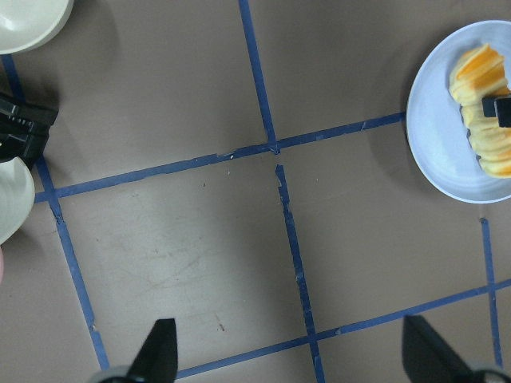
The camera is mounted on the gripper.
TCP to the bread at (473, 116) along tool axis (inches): 10.5
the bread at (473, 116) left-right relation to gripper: right
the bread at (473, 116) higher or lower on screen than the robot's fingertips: higher
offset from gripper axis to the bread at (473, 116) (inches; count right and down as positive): 8.9, -4.5
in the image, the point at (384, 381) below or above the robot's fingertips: below
